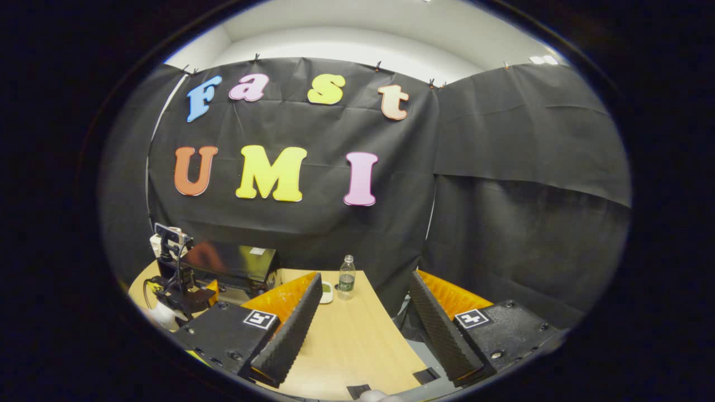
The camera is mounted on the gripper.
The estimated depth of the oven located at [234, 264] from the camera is 44 centimetres.
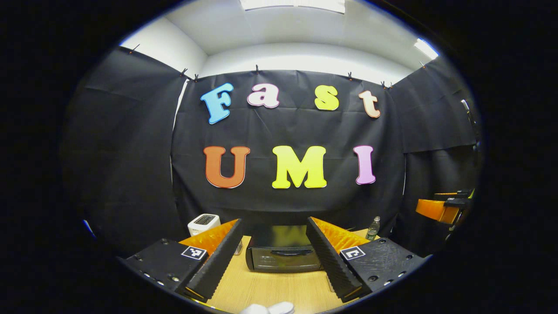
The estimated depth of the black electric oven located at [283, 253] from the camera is 35 centimetres.
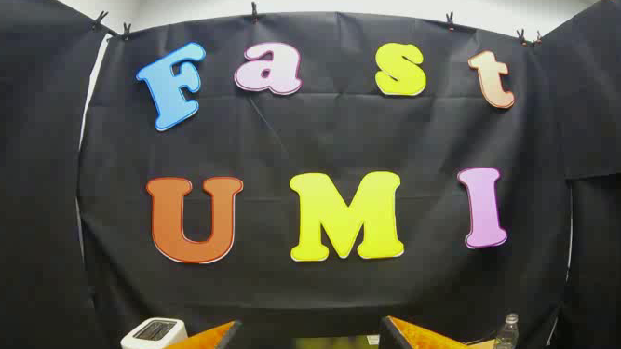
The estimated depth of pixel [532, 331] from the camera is 69 centimetres.
